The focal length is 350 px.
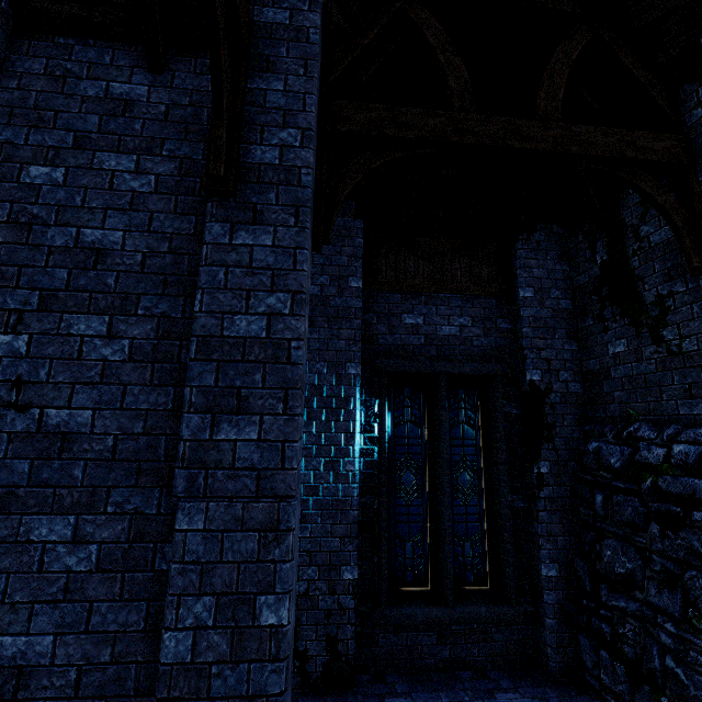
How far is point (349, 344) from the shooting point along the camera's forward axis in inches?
227

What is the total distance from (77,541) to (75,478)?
0.43 metres

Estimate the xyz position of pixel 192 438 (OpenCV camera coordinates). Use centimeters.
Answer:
(-110, 60, 243)

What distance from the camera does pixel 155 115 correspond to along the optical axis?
3.24 m

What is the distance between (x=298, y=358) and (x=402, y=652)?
521 centimetres

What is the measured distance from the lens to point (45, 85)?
321 cm

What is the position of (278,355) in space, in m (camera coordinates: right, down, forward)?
(-0.54, 0.04, 2.60)

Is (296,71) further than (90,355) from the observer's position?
Yes

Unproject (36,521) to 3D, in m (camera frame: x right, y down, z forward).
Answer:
(-2.23, 1.21, 2.49)

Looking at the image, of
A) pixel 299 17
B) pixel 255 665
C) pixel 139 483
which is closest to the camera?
pixel 255 665

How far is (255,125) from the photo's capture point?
118 inches

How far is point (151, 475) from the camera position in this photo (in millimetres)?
2623

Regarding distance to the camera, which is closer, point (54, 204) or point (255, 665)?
point (255, 665)

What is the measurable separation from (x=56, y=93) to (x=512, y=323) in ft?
22.2

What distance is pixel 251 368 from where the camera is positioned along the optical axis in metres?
2.57

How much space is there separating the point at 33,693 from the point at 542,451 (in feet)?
20.4

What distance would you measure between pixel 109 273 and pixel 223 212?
1093mm

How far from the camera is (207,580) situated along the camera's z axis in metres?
2.26

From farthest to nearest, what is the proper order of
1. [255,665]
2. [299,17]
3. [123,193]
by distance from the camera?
[299,17]
[123,193]
[255,665]

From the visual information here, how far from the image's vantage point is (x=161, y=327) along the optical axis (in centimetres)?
285

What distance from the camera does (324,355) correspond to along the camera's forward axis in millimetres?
5680

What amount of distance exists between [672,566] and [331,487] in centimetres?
414

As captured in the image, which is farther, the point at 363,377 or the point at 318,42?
the point at 363,377
